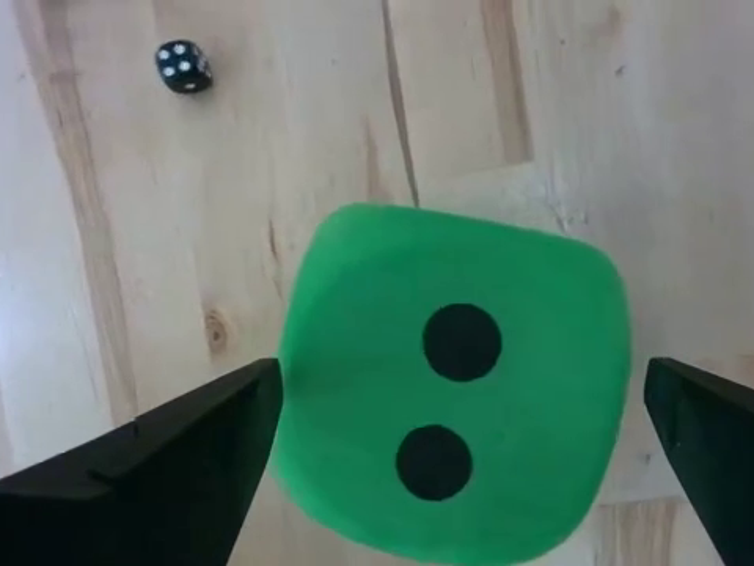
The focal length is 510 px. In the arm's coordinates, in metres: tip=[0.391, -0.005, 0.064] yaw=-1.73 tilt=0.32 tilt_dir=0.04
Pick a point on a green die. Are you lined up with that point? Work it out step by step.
Green die: pixel (448, 404)
Where the gripper would land: (467, 376)
Offset right in the image ≈ -0.004 m
Offset up in the image ≈ -0.006 m
Image right, in the arm's axes = (cos(yaw), sin(yaw)) = (cos(-1.73), sin(-1.73)) = (-0.159, -0.987)
Image up, in the arm's axes = (-sin(yaw), cos(yaw)) = (0.987, -0.159)
Move = offset right × image right + offset up × image up = -0.004 × (-0.159, -0.987) + (-0.006) × (0.987, -0.159) = (-0.005, 0.005) m
Goal = tip + move = (0.391, -0.005) + (-0.005, 0.005) = (0.386, 0.000) m
Length of the move = √((-0.005)² + 0.005²) = 0.007 m
Lined up (within 0.02 m)? 0.007 < 0.02, so yes
